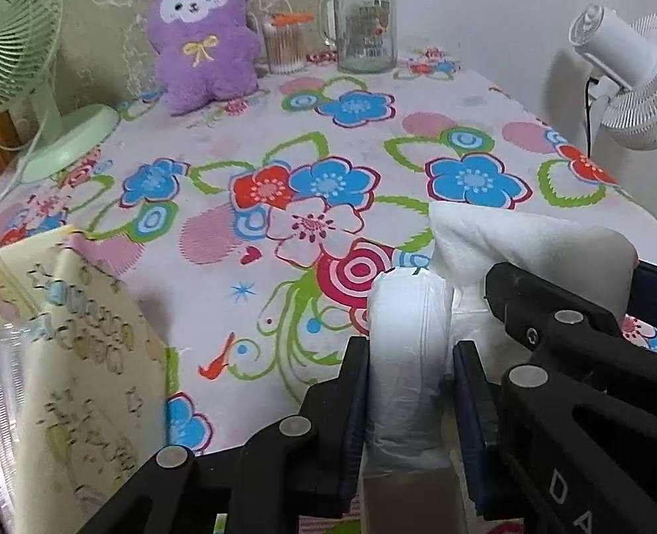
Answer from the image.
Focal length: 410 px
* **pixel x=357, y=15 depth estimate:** 44 cm
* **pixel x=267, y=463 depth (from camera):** 7 cm
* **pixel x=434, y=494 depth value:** 10 cm
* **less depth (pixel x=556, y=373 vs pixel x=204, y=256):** Pixel x=556, y=373
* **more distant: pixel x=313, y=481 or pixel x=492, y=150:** Pixel x=492, y=150
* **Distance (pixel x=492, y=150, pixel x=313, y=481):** 33 cm
